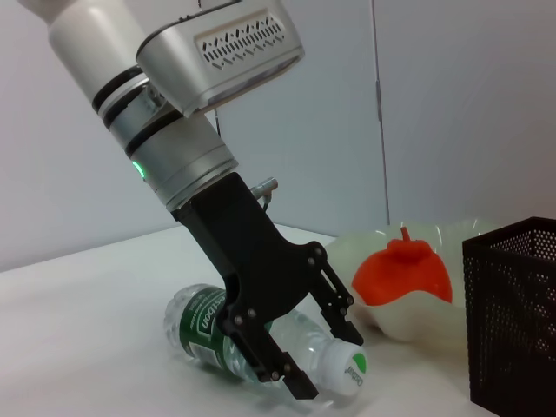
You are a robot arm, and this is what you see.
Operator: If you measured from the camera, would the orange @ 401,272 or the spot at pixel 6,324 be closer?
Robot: the orange @ 401,272
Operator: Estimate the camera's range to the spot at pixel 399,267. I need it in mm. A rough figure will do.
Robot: 444 millimeters
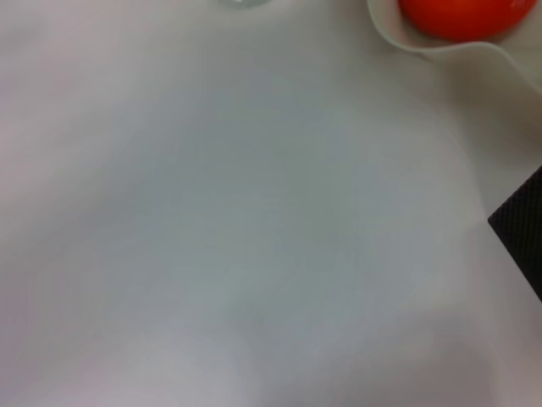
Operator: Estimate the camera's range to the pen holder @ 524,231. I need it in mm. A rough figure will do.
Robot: 210 millimeters
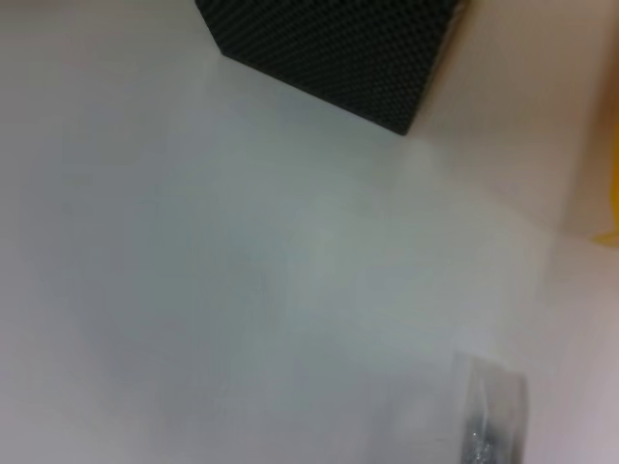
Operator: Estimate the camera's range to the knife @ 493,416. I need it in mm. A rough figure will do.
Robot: 188 millimeters
